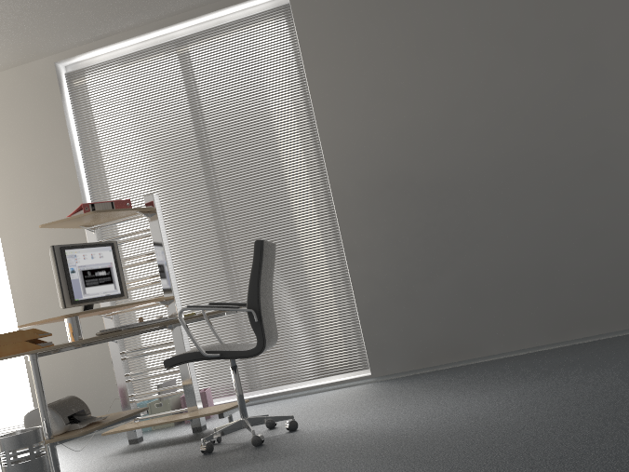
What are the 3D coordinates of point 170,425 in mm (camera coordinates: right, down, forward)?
(-1024, 1359, 5993)

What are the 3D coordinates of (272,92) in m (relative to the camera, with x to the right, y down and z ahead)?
(-0.31, -1.07, 6.19)

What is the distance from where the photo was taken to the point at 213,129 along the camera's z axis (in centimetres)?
634

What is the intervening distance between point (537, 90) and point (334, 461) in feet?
10.3

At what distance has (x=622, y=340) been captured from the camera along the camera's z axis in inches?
200

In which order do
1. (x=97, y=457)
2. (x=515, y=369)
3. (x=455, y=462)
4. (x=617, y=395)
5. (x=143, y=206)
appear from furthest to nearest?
(x=143, y=206) → (x=97, y=457) → (x=515, y=369) → (x=617, y=395) → (x=455, y=462)

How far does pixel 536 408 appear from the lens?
11.8 feet

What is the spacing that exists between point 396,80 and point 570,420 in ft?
10.6

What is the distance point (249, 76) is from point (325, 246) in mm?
1398

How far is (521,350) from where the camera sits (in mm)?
5528

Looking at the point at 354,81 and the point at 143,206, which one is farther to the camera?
the point at 143,206

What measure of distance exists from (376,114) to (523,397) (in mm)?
2608

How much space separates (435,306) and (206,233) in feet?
6.10

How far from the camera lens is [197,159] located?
6386mm

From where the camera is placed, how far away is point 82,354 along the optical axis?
21.7 feet

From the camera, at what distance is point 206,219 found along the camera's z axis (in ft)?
20.9

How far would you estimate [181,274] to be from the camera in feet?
21.1

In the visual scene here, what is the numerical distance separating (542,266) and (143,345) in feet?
10.2

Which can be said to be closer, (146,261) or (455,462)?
(455,462)

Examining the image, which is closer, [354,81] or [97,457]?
[97,457]

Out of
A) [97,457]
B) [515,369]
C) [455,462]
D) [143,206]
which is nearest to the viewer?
[455,462]

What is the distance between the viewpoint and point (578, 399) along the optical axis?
11.6ft

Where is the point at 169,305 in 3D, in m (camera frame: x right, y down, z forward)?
(-0.93, 0.45, 5.42)
